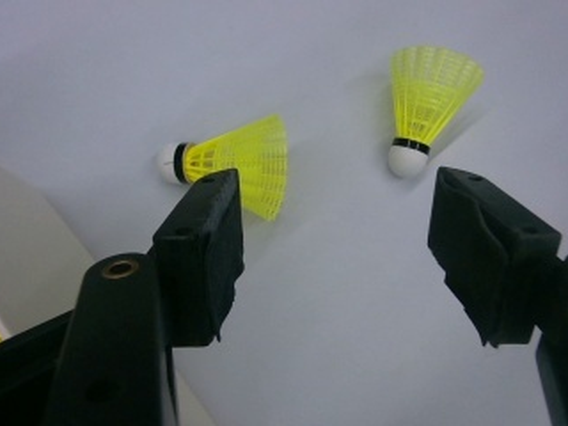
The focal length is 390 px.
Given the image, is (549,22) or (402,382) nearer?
(402,382)

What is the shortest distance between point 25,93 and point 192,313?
10.61 inches

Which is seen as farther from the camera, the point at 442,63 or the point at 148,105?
the point at 148,105

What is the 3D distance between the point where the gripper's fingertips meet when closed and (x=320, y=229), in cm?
15.4

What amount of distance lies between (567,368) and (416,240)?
209 millimetres

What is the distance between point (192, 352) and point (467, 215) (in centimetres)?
20.2

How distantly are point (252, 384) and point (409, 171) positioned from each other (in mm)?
172

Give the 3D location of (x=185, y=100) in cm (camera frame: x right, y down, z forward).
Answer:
(-7.0, -8.1, 28.0)

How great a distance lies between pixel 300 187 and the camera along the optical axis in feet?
0.888

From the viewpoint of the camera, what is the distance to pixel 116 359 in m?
0.056

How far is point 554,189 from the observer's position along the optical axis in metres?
0.283

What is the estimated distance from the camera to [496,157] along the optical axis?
0.286 m

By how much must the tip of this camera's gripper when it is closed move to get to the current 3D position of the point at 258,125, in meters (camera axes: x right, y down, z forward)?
(-0.033, -0.054, 0.118)

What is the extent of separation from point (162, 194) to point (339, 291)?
0.135m

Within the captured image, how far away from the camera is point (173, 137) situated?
10.76 inches

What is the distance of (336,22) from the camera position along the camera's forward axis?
0.998 ft

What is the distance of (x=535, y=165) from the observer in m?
0.287

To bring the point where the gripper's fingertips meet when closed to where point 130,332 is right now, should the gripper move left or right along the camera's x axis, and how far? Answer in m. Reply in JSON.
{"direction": "left", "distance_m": 0.041}

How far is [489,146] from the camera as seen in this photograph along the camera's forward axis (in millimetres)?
288

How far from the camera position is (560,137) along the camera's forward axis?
0.294 metres

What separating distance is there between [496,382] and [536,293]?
218 mm

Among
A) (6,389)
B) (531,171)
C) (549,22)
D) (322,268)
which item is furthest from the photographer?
(549,22)

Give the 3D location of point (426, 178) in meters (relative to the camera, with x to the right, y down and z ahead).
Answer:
(0.106, -0.026, 0.278)

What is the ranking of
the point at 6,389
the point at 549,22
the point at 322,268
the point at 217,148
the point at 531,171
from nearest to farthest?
the point at 6,389, the point at 217,148, the point at 322,268, the point at 531,171, the point at 549,22

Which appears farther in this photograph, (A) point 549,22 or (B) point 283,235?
(A) point 549,22

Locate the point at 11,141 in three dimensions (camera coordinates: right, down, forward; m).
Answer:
(-0.179, -0.047, 0.265)

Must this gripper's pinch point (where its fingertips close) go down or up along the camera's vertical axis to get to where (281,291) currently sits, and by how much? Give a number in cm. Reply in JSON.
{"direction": "down", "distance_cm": 5.0}
